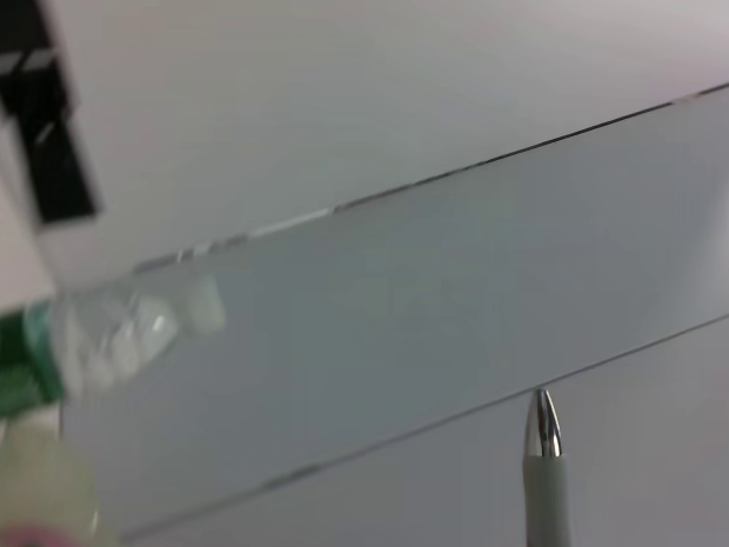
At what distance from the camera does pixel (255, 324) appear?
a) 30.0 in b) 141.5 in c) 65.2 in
a
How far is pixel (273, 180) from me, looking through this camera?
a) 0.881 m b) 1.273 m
a
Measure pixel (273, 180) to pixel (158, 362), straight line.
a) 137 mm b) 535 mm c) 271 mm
c
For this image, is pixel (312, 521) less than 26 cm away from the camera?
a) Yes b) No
b
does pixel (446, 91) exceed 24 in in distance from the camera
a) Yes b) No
a
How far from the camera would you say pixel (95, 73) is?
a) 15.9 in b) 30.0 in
b
